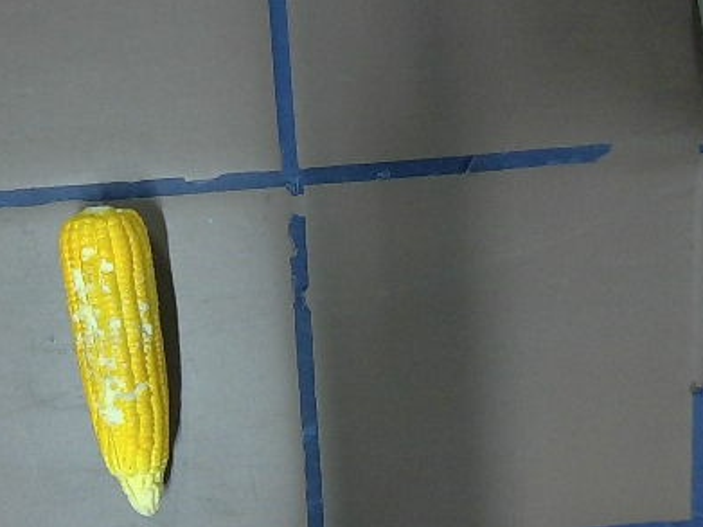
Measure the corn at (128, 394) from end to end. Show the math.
Real size ≈ 18.0 cm
Endpoints: (97, 208), (148, 515)
Size in pixels = sqrt((148 - 97)^2 + (515 - 208)^2) = 311 px
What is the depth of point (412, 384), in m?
0.500
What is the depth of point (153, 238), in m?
0.483
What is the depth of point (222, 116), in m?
0.470
